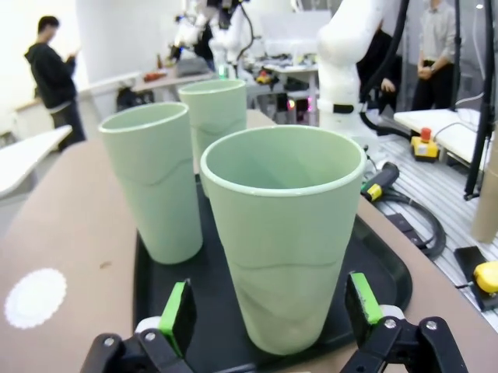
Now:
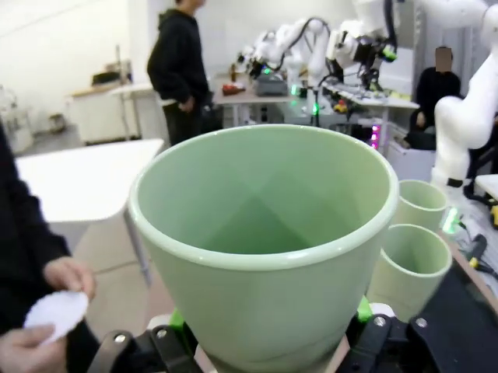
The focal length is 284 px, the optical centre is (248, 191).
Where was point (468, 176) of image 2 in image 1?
[360, 101]
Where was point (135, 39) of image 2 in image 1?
[68, 45]
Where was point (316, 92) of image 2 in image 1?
[235, 66]
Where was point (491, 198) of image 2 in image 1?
[412, 132]
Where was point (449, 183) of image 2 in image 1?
[335, 110]
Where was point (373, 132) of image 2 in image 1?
[309, 103]
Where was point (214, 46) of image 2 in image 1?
[149, 42]
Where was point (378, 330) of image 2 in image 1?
on the gripper
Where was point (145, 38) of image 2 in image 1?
[78, 43]
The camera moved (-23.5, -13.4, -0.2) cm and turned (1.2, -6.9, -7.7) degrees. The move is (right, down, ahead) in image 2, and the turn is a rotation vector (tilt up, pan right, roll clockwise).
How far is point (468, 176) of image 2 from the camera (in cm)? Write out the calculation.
Same point in image 1: (360, 101)
Lens distortion: too large to triangulate
Estimated depth ≈ 65.9 cm
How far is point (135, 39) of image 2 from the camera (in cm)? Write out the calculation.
Same point in image 1: (68, 45)
Lens distortion: too large to triangulate
Estimated depth ≈ 301.1 cm
